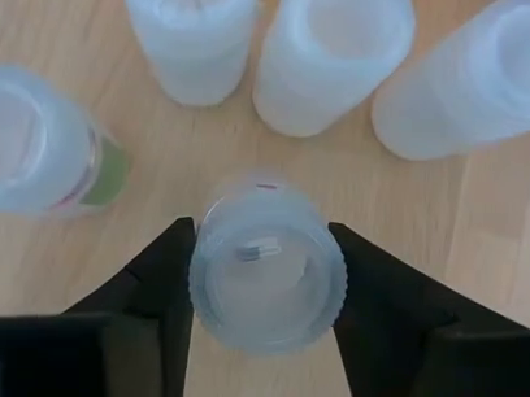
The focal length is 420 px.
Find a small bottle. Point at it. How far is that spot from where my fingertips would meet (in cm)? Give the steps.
Where the fingertips would meet: at (267, 243), depth: about 11.0 cm
Small bottle: at (18, 155), depth: about 8.9 cm
Forward = object depth - fingertip depth = 8.9 - 11.0 = -2.1 cm
Right of the fingertips: about -5.4 cm
Down from the fingertips: about -2.2 cm
Distance = sqrt(forward^2 + right^2 + down^2) = sqrt((-2.1)^2 + (-5.4)^2 + (-2.2)^2) = 6.2 cm
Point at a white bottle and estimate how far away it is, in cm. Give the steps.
Pixel: (338, 40)
Edge pixels: (281, 0), (371, 90)
Span in the image = sqrt((371 - 281)^2 + (90 - 0)^2) = 127 px
Physical span: about 3.0 cm
Depth = focal length * physical span / span in the image = 420 * 3.0 / 127 = 9.9 cm
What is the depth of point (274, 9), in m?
0.154
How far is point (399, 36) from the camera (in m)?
0.093
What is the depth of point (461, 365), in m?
0.050
